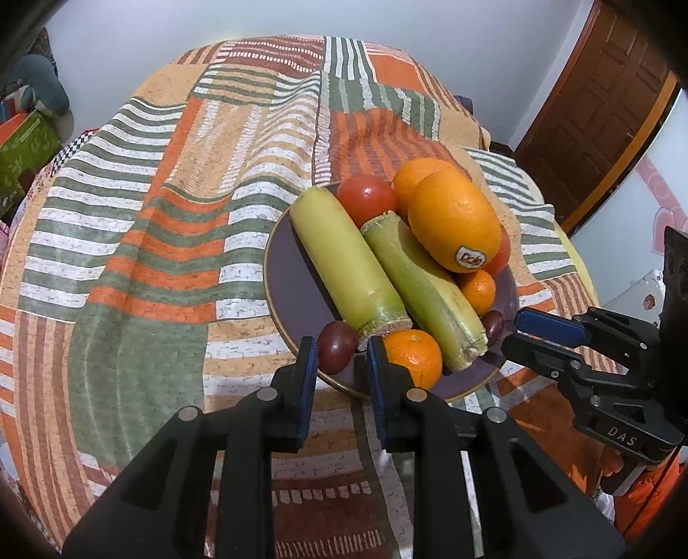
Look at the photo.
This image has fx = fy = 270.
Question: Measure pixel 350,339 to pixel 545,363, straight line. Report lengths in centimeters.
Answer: Approx. 11.0 centimeters

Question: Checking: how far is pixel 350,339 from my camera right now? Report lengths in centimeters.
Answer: Approx. 13.0 centimeters

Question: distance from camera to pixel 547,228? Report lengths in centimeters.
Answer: Approx. 28.4 centimeters

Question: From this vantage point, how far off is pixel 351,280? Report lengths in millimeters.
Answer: Approx. 144 millimeters

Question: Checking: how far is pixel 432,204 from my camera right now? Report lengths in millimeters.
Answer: Approx. 128 millimeters

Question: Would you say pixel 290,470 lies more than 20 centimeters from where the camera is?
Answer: Nope

